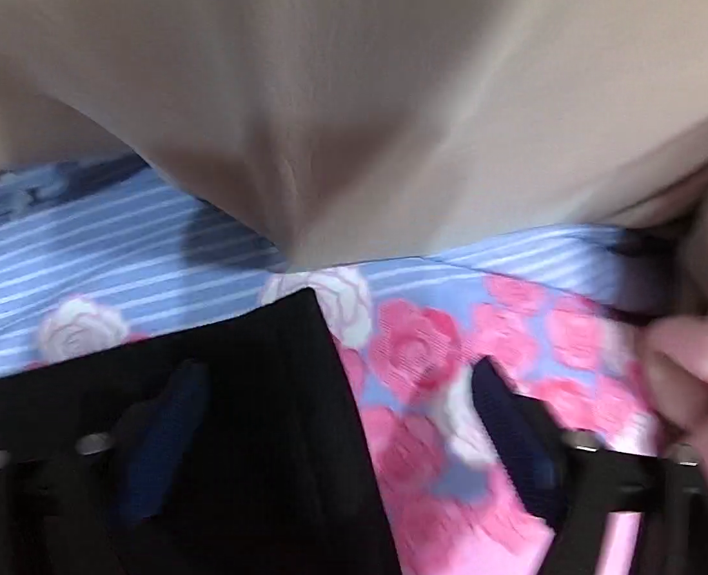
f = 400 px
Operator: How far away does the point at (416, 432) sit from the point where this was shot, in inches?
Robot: 4.7 in.
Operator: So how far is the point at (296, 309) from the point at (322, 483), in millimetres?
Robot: 54 mm.
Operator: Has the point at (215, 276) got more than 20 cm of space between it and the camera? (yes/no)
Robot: No.
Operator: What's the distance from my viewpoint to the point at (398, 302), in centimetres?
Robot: 13.2 cm.
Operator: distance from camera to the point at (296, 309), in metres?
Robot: 0.125 m.
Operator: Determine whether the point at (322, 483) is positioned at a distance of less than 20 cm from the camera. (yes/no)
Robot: Yes.
